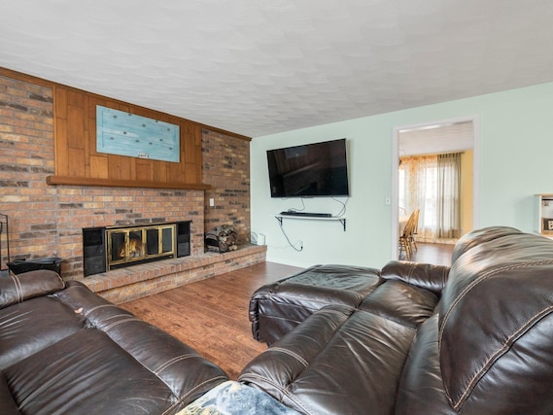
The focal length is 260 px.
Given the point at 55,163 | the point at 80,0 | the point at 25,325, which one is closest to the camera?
the point at 25,325

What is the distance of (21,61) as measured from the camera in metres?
2.27

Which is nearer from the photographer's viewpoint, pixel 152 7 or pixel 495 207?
pixel 152 7

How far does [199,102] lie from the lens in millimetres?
3172

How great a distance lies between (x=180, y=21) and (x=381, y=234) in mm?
3290

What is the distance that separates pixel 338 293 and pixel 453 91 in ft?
8.79

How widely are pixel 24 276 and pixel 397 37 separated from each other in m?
3.06

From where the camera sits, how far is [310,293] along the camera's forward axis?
1.75m

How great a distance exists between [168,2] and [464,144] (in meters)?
5.94

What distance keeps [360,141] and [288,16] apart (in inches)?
94.6

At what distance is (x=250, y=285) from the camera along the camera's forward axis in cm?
343

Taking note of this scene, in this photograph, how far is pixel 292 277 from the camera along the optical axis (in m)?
2.22

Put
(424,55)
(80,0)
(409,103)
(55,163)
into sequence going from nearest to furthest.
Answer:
(80,0) < (424,55) < (55,163) < (409,103)

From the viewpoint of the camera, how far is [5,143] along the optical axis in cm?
246

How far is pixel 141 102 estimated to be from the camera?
3180mm

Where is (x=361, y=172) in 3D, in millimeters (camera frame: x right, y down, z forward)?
(1247, -513, 3833)

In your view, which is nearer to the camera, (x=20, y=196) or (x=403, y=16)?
(x=403, y=16)

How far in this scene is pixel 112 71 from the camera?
242 cm

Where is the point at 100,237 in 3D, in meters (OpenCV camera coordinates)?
(-2.02, 0.35, 3.04)

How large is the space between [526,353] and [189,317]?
251 cm

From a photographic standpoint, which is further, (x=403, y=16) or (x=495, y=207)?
(x=495, y=207)

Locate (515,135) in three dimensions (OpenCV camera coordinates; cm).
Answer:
(261, -78, 283)

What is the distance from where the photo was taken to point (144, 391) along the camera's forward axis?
2.86ft
